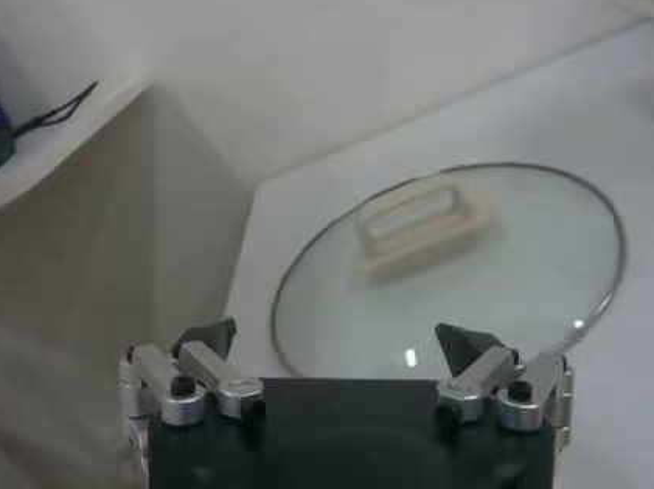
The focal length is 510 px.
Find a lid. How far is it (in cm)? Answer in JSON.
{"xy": [482, 247], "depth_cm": 40.3}
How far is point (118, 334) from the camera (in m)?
0.872
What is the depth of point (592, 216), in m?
0.378
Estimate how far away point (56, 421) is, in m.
0.978
